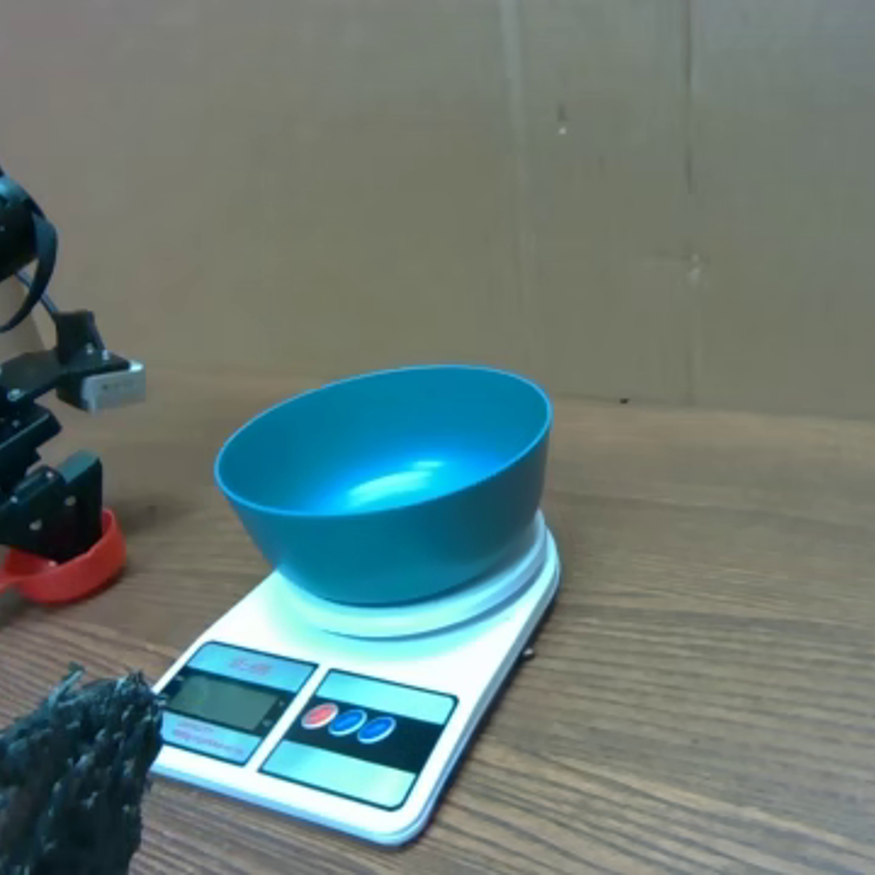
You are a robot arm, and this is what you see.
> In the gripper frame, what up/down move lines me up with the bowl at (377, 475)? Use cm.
14.7 cm down
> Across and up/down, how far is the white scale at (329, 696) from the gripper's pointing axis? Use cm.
9.7 cm to the left; 17.8 cm down
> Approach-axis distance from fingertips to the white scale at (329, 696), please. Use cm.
19.5 cm
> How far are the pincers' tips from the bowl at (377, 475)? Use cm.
38.9 cm
